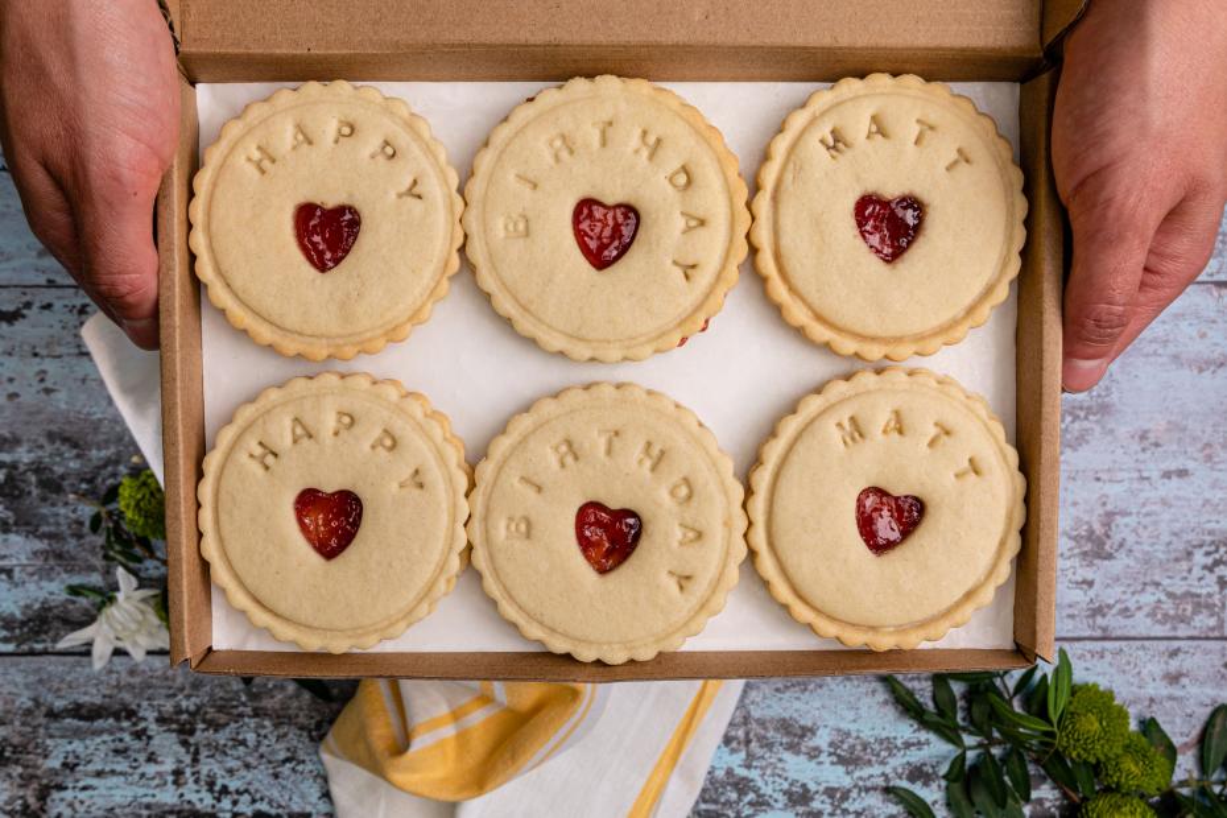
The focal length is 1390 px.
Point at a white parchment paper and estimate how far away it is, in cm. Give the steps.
Position in the image: (520, 372)
Opposite edges: (203, 352), (1008, 385)
Size in pixels = sqrt((1008 - 203)**2 + (385 - 352)**2) = 806 px
Physical size ~ 21.0 cm
Distance from the camera = focal length * physical size / size in pixels = 1390 * 21.0 / 806 = 36.2 cm
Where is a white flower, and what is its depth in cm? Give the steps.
Position in the image: (123, 624)
Opposite edges: (57, 648), (158, 593)
Size in pixels = sqrt((158 - 57)**2 + (648 - 593)**2) = 115 px
Physical size ~ 3.4 cm
Distance from the camera = focal length * physical size / size in pixels = 1390 * 3.4 / 115 = 41.1 cm
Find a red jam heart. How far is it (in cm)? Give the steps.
Position in the image: (606, 534)
Opposite edges: (591, 502), (620, 564)
Size in pixels = sqrt((620 - 591)**2 + (564 - 502)**2) = 68 px
Physical size ~ 1.7 cm
Distance from the camera = focal length * physical size / size in pixels = 1390 * 1.7 / 68 = 34.8 cm
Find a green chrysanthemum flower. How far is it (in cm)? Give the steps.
Position in the image: (1093, 724)
Opposite edges: (1085, 760), (1098, 685)
Size in pixels = sqrt((1098 - 1085)**2 + (760 - 685)**2) = 76 px
Physical size ~ 2.2 cm
Distance from the camera = focal length * physical size / size in pixels = 1390 * 2.2 / 76 = 40.2 cm
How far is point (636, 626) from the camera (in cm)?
34.9
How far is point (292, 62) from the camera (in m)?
0.35
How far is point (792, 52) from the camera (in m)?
0.34
